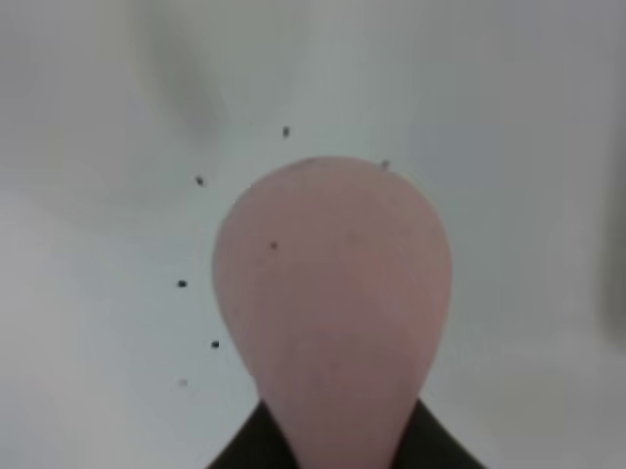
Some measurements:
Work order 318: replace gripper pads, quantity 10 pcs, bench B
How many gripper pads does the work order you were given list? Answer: The work order lists 10 pcs of gripper pads.
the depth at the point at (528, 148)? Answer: 0.206 m
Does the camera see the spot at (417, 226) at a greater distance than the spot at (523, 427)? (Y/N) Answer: N
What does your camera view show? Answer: A blurry pink, rounded object that narrows toward the bottom is seen in front of a pale surface with a few small dark specks.
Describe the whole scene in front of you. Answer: A smooth pink shape, wide and rounded at the top and narrower below, fills the middle of the view. Behind it is a pale greyish-white surface with scattered dark specks and some soft shadows. Dark parts are visible on both sides of the pink shape at the bottom edge.
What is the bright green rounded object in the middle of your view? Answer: It's pink, not green; unclear what it is.
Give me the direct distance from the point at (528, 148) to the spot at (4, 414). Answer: 0.209 m
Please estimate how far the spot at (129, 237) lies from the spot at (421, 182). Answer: 0.100 m
